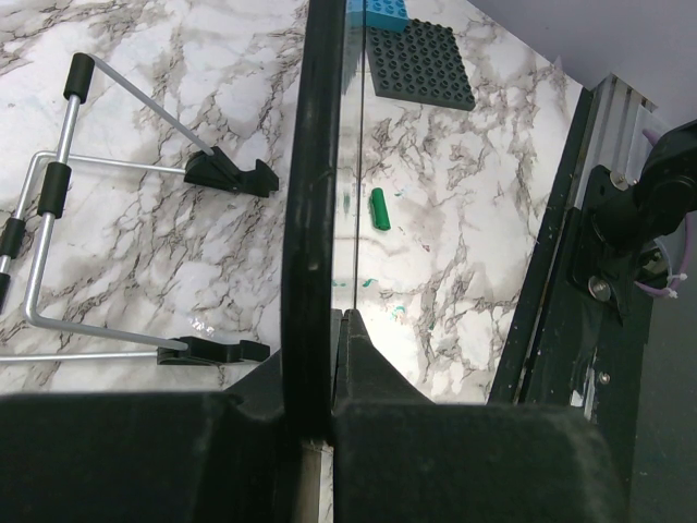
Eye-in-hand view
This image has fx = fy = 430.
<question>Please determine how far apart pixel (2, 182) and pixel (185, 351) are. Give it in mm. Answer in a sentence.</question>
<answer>As the crow flies, pixel (2, 182) to pixel (185, 351) is 188 mm.</answer>
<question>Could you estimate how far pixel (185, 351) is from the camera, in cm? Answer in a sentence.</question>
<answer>Pixel (185, 351) appears at a camera distance of 26.8 cm.</answer>
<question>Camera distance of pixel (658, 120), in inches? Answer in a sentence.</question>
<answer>The z-distance from the camera to pixel (658, 120) is 25.9 in.</answer>
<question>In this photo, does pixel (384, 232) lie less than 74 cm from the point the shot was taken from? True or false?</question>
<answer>True.</answer>
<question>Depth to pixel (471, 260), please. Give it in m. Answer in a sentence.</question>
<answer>In this image, the depth of pixel (471, 260) is roughly 0.425 m.</answer>
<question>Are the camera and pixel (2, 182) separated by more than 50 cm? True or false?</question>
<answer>False.</answer>
